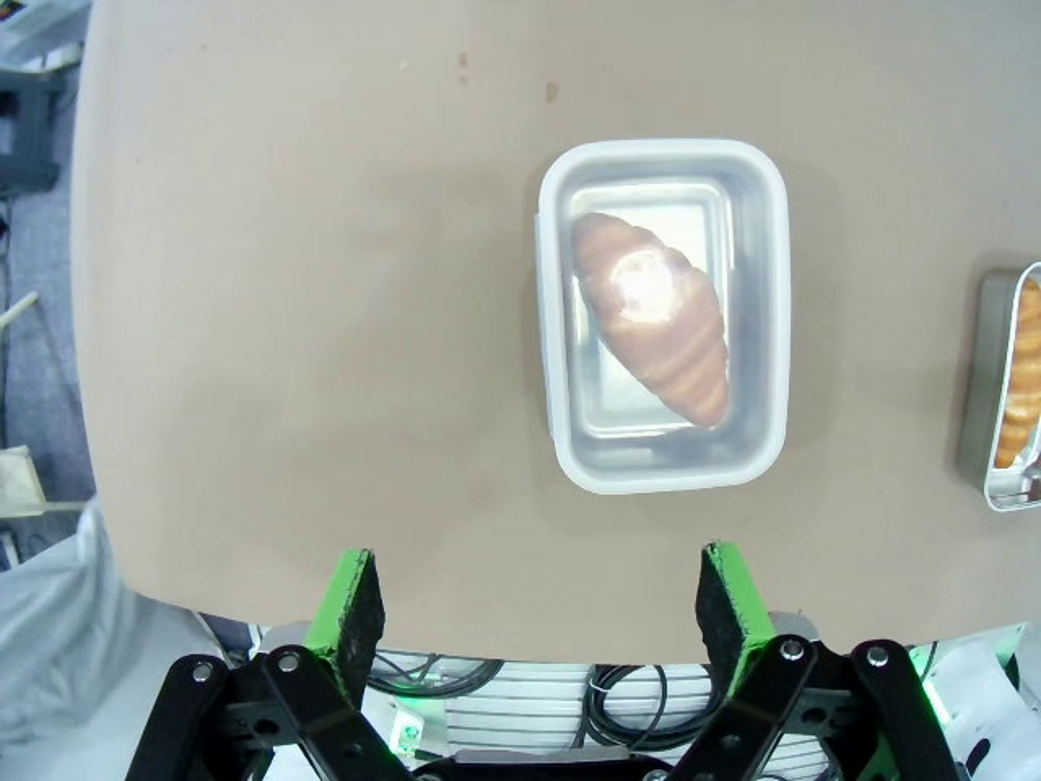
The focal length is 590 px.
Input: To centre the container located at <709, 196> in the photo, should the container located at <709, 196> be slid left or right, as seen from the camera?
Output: left
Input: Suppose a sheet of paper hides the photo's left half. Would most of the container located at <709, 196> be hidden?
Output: no
